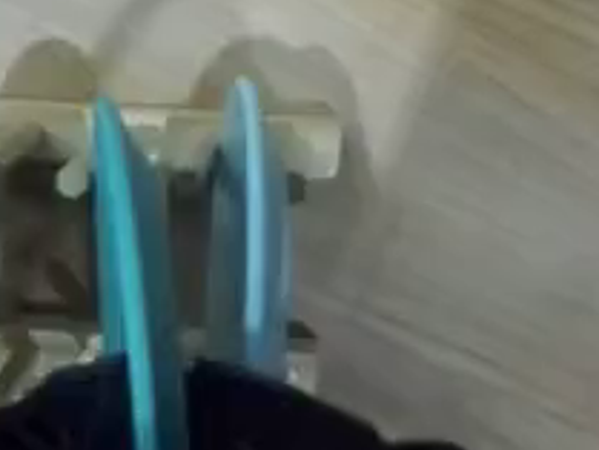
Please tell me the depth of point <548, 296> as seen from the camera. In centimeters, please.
32 centimeters
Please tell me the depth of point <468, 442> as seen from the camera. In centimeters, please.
33 centimeters
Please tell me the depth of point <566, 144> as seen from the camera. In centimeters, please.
31 centimeters
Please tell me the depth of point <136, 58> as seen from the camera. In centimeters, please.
31 centimeters
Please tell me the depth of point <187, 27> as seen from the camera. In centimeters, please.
31 centimeters
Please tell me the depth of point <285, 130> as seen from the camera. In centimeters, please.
30 centimeters
